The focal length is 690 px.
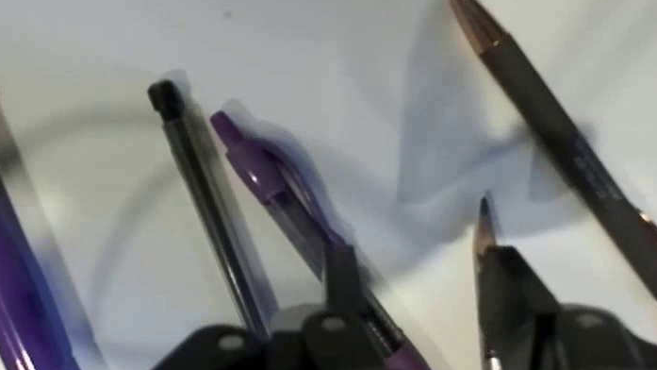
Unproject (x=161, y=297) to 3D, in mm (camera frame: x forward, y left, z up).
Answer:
(211, 52, -35)

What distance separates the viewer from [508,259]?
158 millimetres

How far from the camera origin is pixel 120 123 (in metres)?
0.202

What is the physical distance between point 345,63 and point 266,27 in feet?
0.082

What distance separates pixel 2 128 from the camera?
0.200 m

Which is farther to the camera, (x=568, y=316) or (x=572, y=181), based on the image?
(x=572, y=181)

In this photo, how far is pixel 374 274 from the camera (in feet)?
0.704

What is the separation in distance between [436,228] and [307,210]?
4.1 centimetres

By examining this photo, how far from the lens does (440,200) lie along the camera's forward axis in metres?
0.212

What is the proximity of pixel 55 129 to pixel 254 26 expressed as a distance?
6.6 cm

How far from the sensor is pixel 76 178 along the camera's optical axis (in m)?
0.203

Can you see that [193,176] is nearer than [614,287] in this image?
Yes

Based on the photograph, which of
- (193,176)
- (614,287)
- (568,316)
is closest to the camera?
(568,316)

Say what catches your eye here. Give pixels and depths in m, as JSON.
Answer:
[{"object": "thin black pen", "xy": [206, 199], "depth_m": 0.201}, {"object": "copper-tipped dark pen", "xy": [565, 149], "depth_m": 0.206}]

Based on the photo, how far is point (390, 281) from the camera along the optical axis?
8.48 inches

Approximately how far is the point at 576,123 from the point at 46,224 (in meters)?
0.162

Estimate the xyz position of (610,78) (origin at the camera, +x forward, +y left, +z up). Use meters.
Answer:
(0.210, -0.083, 0.031)

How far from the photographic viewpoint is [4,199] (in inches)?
7.82
